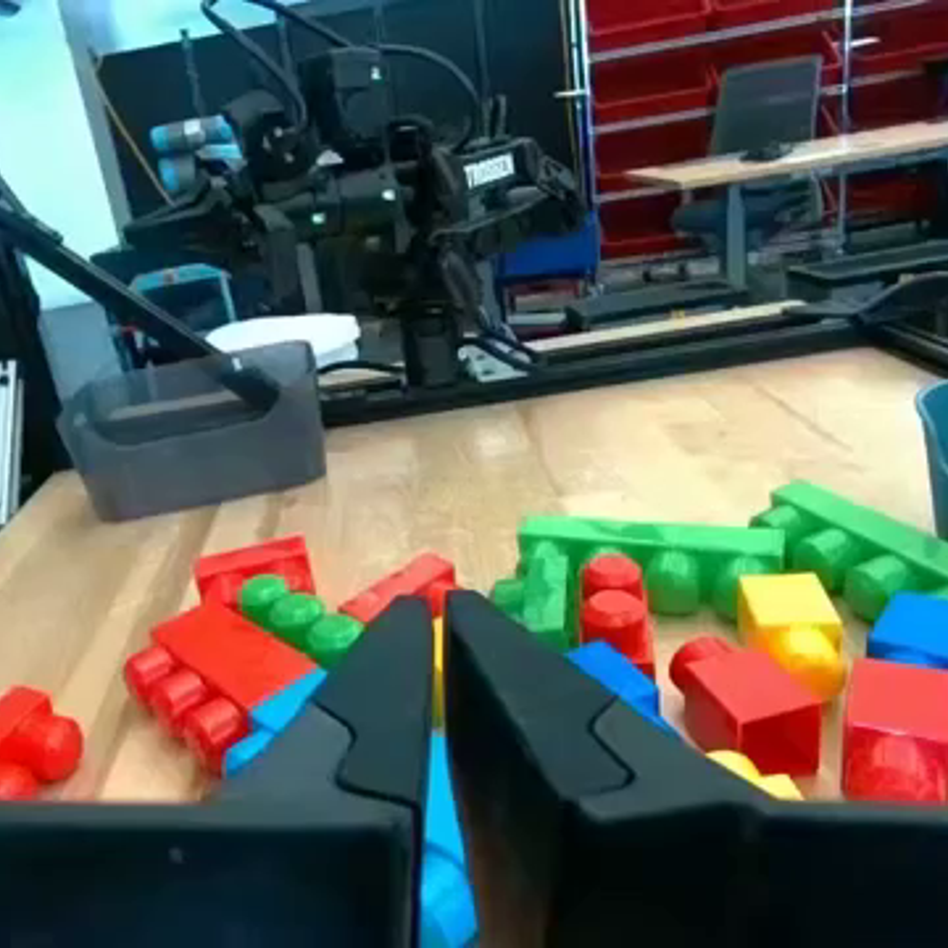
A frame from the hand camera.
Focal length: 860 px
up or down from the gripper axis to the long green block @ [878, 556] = down
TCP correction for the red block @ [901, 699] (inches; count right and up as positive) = 7, -4
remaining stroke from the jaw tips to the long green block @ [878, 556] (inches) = 10
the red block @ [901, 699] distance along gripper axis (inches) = 6
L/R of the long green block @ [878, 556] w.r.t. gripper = right
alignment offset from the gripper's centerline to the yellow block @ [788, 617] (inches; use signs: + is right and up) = 6, -5
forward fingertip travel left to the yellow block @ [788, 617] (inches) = 8
